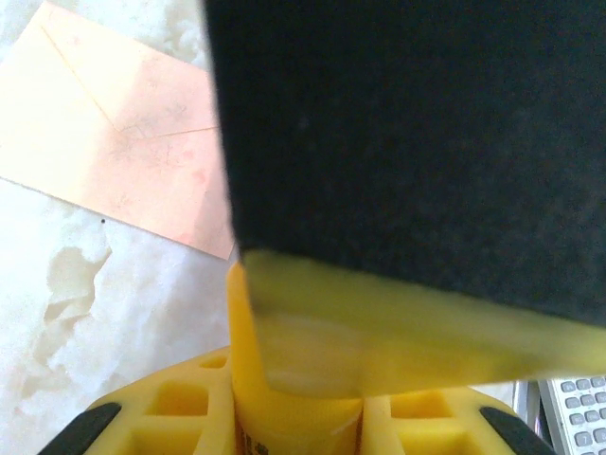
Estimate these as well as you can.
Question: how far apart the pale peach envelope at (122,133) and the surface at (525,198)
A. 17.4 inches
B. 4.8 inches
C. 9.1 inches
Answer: C

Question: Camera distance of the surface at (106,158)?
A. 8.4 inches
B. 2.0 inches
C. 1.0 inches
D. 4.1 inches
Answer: A

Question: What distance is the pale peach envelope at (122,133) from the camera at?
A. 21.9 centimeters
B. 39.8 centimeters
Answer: A

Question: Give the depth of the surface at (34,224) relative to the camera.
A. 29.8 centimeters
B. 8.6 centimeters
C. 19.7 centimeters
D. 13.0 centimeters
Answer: C

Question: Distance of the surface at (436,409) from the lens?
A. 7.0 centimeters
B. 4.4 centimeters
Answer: A

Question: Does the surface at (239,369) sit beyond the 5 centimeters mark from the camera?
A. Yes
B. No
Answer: A

